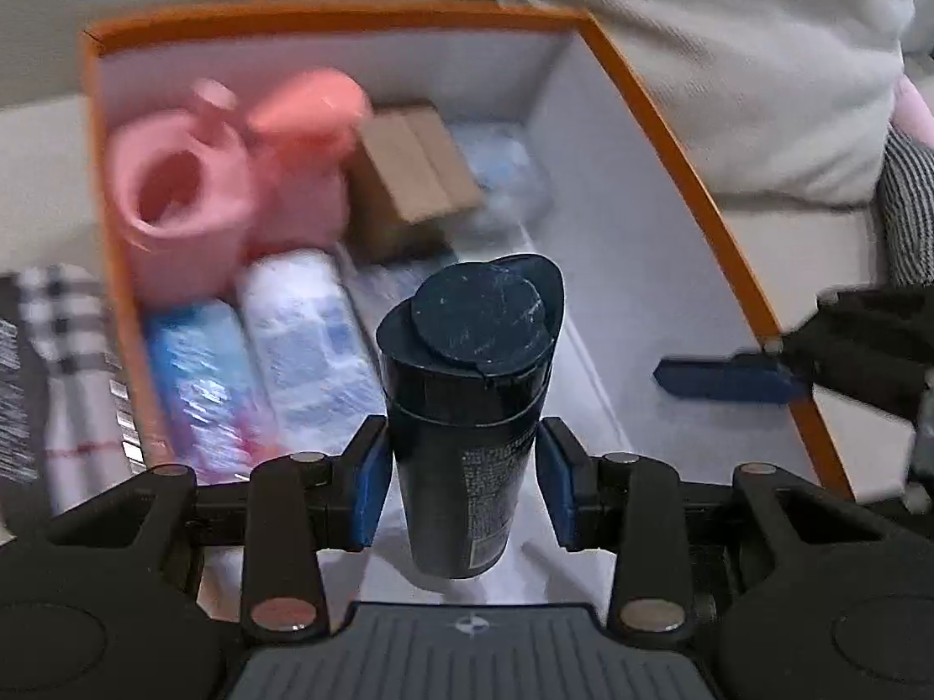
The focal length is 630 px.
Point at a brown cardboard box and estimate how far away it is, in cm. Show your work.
Pixel: (408, 174)
Endpoints: (352, 206), (458, 150)
Size in pixels = sqrt((458 - 352)^2 + (206 - 150)^2) = 120 px
Actual size: about 5.3 cm
Distance = focal length * actual size / size in pixels = 630 * 5.3 / 120 = 27.8 cm
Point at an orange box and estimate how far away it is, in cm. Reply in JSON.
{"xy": [661, 280], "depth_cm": 26.6}
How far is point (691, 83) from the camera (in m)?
0.362
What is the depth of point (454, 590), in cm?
23.4
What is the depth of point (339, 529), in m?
0.100
